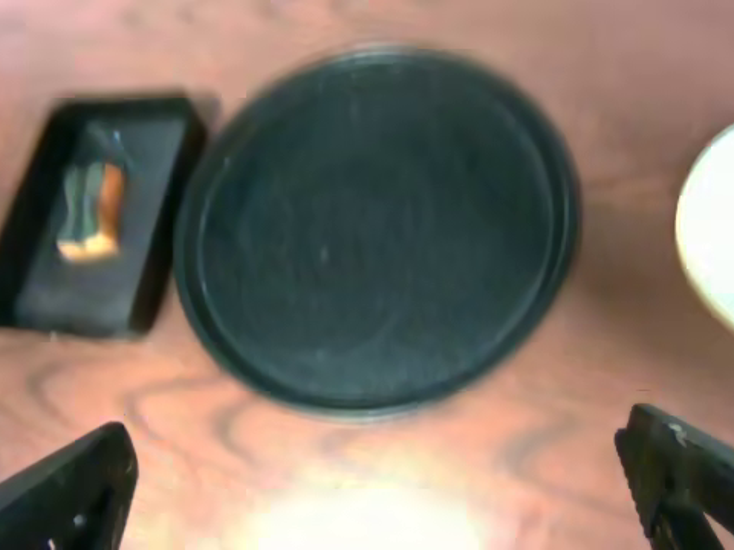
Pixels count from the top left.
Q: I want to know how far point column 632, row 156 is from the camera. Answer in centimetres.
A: Somewhere near 42 cm.
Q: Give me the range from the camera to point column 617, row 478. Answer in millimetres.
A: It's about 88 mm away.
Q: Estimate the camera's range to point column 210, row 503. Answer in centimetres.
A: The depth is 40 cm.
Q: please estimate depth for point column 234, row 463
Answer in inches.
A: Approximately 16 in.
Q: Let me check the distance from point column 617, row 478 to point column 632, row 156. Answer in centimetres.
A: ~40 cm
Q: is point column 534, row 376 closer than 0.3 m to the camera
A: No
